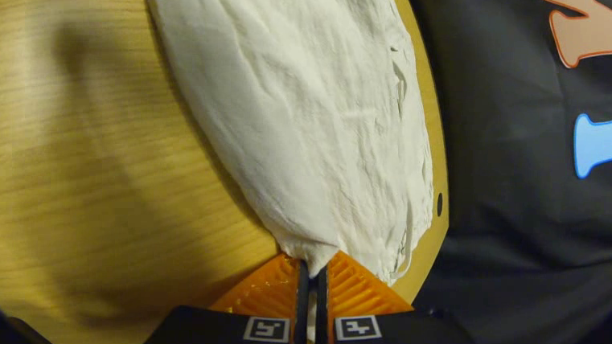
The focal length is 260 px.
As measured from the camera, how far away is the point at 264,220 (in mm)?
114

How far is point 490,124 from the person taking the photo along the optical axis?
1.566 ft

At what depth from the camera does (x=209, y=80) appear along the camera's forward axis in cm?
8.4

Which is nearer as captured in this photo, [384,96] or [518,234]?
[384,96]

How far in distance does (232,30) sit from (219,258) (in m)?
0.104

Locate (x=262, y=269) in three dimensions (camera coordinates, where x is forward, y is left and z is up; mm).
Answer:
(109, 19, -51)

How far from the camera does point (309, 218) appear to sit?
0.120 meters

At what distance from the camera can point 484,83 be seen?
17.77 inches

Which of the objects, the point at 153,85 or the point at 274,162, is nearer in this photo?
the point at 153,85

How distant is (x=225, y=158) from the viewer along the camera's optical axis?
0.098 m

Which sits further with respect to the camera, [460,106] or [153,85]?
[460,106]

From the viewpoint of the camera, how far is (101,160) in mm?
62

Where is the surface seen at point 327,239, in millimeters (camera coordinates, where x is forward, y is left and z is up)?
(125, -11, -38)

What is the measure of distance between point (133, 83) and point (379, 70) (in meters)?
0.155

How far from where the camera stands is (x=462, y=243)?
0.624m

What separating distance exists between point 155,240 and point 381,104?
161 millimetres

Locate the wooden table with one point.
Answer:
[59, 147]
